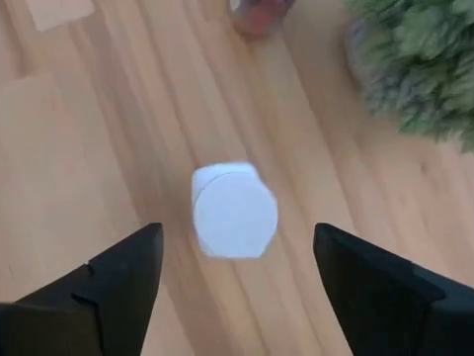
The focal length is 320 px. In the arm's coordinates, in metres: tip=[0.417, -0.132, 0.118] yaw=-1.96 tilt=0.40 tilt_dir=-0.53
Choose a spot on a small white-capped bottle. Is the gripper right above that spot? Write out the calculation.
Small white-capped bottle: at (234, 210)
Where the gripper would land: (230, 224)
Error right in the image ≈ 0.002 m
Error up in the image ≈ 0.006 m
Image right, in the arm's axes = (cos(yaw), sin(yaw)) = (cos(-1.96), sin(-1.96)) = (-0.379, -0.925)
Image up, in the arm's axes = (-sin(yaw), cos(yaw)) = (0.925, -0.379)
Move = error right · image right + error up · image up = 0.002 · (-0.379, -0.925) + 0.006 · (0.925, -0.379) = (0.005, -0.004) m
Goal = tip + move = (0.417, -0.132) + (0.005, -0.004) = (0.422, -0.136) m
Length of the move = √(0.005² + (-0.004)²) = 0.006 m
Lined up (within 0.02 m)? 0.006 < 0.02, so yes
